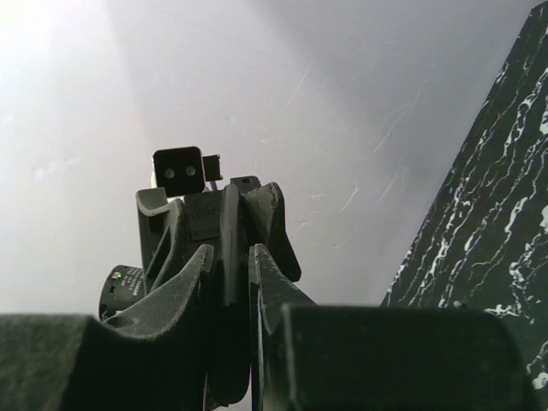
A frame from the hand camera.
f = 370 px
How far is the surface at (x=281, y=301) from where the picture was taken?
3.4 inches
How far is the surface at (x=129, y=288) from where the picture was taken?
12.1 inches
How far is the surface at (x=522, y=276) from where the picture was taken?
18.3 inches
How far is the surface at (x=415, y=336) from where the picture was taken?
1.3 inches
How far is the surface at (x=380, y=156) from where the picture was taken?
28.4 inches
How far is the surface at (x=449, y=306) from where the picture was taken?
22.2 inches
what is distance of the surface at (x=366, y=260) to the camera
29.9 inches
